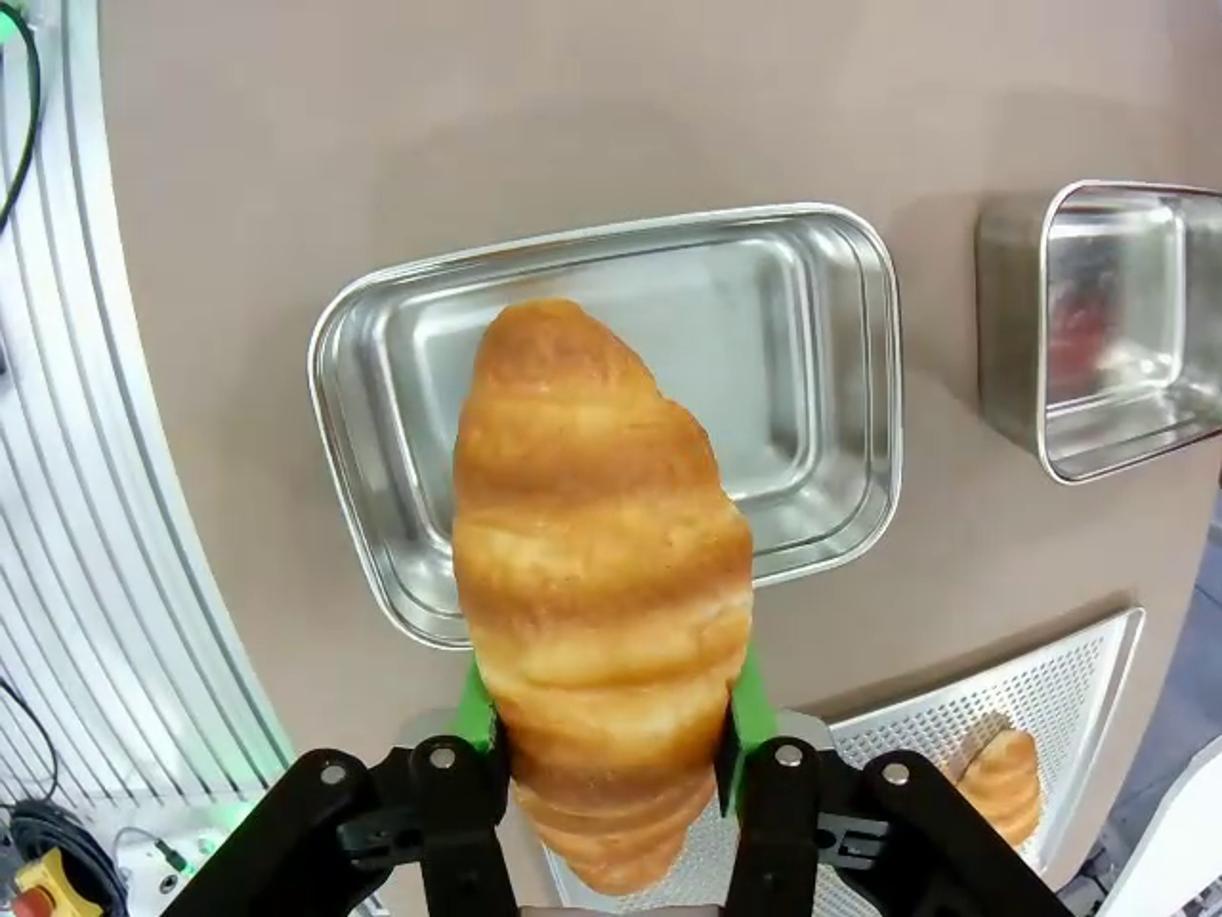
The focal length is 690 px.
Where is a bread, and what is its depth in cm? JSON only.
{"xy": [604, 545], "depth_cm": 10.9}
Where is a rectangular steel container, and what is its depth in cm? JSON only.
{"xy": [760, 310], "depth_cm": 25.6}
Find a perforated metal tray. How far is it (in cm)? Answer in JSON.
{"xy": [1058, 692], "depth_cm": 38.0}
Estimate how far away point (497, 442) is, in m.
0.11
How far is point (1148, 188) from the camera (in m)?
0.22
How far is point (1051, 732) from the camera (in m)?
0.40
